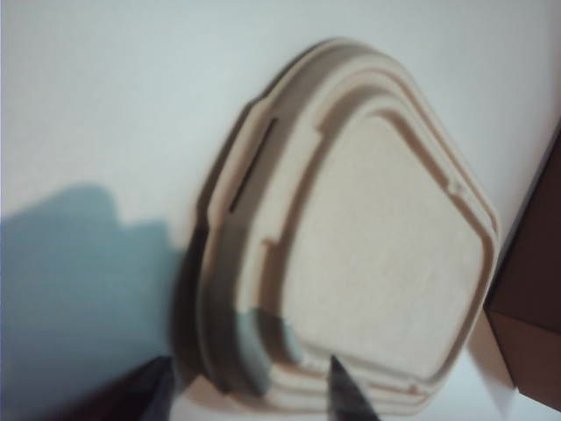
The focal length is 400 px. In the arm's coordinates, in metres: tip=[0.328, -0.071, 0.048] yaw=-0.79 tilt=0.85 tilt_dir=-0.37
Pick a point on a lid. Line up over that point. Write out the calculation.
Lid: pixel (351, 249)
Going straight down, the gripper lands at: (225, 355)
Offset right in the picture ≈ 0.050 m
Offset up in the picture ≈ 0.018 m
Picture right, in the arm's axes = (cos(yaw), sin(yaw)) = (cos(-0.79), sin(-0.79)) = (0.704, -0.710)
Picture up, in the arm's axes = (-sin(yaw), cos(yaw)) = (0.710, 0.704)
Move = offset right × picture right + offset up × picture up = 0.050 × (0.704, -0.710) + 0.018 × (0.710, 0.704) = (0.048, -0.023) m
New position = tip + move = (0.328, -0.071) + (0.048, -0.023) = (0.376, -0.094) m
Length of the move = √(0.048² + (-0.023)²) = 0.053 m
Lined up before moving (within 0.02 m)? 0.053 ≥ 0.02, so no
